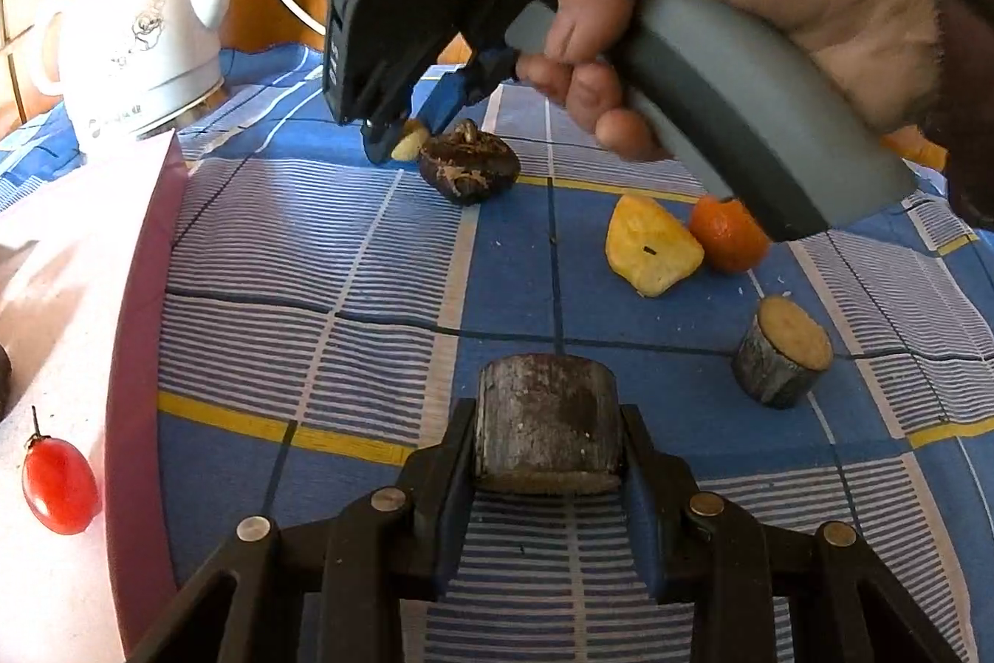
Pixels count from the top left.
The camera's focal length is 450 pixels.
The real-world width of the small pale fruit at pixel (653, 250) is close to 3.7 cm.
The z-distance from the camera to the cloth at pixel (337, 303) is 14.6 cm.
